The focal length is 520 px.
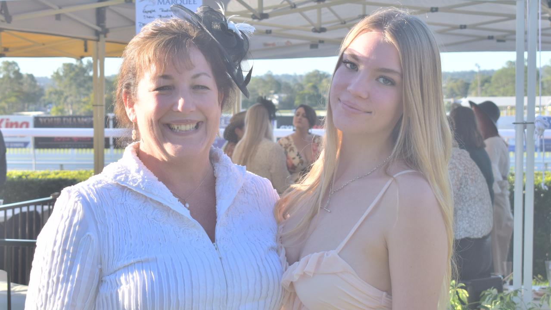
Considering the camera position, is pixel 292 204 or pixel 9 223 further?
pixel 9 223

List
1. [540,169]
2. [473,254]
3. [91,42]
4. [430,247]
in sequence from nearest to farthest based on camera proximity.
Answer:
[430,247] → [473,254] → [91,42] → [540,169]

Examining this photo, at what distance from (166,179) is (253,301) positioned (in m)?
0.50

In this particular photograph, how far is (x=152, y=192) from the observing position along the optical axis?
162 centimetres

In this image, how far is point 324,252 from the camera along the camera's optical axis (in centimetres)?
170

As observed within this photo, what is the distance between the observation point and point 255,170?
523cm

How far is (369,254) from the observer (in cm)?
164

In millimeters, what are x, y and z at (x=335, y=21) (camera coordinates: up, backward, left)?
(1810, -7004, -816)

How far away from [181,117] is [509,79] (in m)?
42.4

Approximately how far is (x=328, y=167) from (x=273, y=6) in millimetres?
4605

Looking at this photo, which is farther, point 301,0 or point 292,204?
point 301,0

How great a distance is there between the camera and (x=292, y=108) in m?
36.3

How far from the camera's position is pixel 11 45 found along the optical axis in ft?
24.5

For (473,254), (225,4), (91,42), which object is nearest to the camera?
(473,254)

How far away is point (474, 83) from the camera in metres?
55.6

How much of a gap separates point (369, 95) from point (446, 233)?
50 cm

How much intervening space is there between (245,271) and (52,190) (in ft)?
29.3

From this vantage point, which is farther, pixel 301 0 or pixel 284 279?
pixel 301 0

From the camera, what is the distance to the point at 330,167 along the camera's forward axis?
1.99 m

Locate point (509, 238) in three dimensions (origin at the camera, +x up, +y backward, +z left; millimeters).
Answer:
(-899, -5578, -2526)

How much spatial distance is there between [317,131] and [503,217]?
5.39m

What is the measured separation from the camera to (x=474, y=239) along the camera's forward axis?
4.13 meters

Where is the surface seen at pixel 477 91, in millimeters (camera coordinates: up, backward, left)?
(5606, -45656, -17825)
